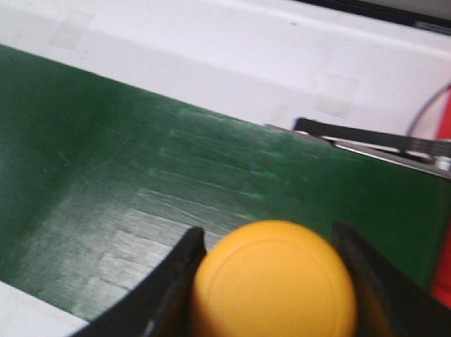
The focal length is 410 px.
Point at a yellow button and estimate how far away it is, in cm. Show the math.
Position in the image: (274, 294)
Edges: (194, 288), (353, 288)
Span in pixels = 353 − 194 = 159 px
Actual span ≈ 3.5 cm
Distance from the camera = focal length × actual span / span in pixels = 410 × 3.5 / 159 = 9.0 cm
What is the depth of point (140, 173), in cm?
26.4
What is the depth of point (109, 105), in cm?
28.7
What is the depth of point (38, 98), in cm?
29.5
